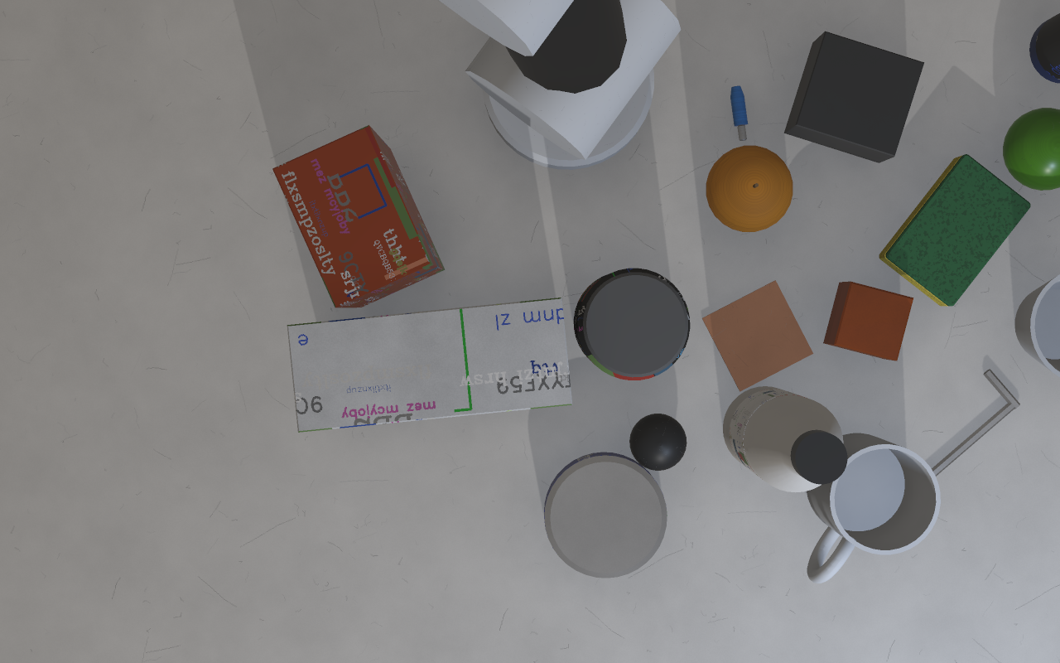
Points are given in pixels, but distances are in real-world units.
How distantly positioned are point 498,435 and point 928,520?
302 mm

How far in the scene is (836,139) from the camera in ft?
3.746

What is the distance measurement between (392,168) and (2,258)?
1.013 ft

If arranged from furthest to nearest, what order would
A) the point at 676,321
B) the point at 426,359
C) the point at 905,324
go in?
the point at 905,324 → the point at 676,321 → the point at 426,359

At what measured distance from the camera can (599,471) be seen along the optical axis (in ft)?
3.798

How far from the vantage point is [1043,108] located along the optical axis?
1.152 metres

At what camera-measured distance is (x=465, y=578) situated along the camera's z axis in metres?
1.194

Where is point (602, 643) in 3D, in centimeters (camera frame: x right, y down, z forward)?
(5.1, 22.2, 119.5)

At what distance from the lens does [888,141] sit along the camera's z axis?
1136mm

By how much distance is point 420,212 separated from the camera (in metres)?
1.190

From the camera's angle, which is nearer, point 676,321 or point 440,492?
point 676,321

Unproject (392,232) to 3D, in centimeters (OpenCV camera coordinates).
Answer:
(-8.4, -6.1, 103.0)

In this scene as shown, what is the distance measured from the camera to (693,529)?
3.915 ft

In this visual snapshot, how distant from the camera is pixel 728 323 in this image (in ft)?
3.899

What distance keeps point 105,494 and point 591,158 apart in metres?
0.417

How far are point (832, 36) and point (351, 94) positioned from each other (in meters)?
0.336

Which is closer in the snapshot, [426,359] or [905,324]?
[426,359]
